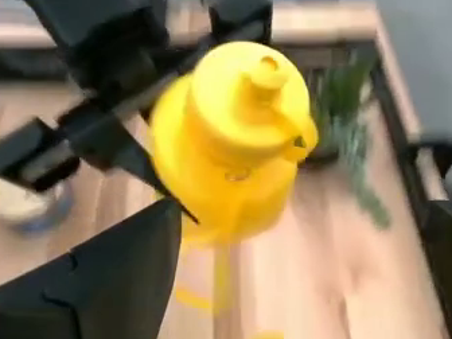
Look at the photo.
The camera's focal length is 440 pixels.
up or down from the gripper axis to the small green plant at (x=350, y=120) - Down
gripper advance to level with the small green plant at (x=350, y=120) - 36.9 cm
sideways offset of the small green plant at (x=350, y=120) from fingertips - Right by 8.6 cm
